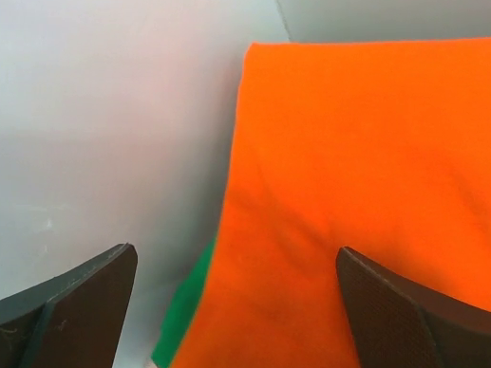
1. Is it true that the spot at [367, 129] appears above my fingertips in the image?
Yes.
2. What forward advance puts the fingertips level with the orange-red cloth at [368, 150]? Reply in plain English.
The orange-red cloth at [368, 150] is 0.032 metres ahead.
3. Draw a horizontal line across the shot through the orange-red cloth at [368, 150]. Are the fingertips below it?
Yes.
